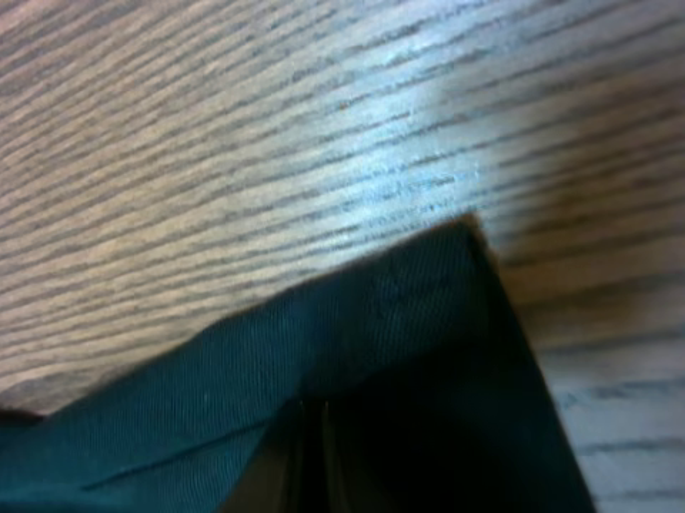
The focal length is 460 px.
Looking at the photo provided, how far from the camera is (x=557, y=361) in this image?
0.305ft

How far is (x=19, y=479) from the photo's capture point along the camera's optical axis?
150 mm

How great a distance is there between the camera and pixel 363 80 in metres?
0.091

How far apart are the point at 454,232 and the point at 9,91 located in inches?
4.80

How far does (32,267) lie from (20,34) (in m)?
0.065

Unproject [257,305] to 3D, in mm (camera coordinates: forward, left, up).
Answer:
(111, 21, -12)

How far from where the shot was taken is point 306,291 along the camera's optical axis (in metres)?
0.104

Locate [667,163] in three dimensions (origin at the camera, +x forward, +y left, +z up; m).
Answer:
(0.079, -0.053, 0.015)

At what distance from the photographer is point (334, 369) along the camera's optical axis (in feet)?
0.349

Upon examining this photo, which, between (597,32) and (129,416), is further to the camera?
(129,416)

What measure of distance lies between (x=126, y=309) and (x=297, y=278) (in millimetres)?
54

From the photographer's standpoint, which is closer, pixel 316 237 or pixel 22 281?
pixel 316 237

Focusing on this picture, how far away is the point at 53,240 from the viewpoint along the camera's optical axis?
0.127 m

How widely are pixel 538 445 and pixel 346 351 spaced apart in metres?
0.044

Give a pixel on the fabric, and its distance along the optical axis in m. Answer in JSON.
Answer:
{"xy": [433, 328], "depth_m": 0.097}

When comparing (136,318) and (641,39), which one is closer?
(641,39)

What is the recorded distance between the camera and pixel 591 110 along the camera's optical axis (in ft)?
0.264

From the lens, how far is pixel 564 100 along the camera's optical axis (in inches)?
3.20
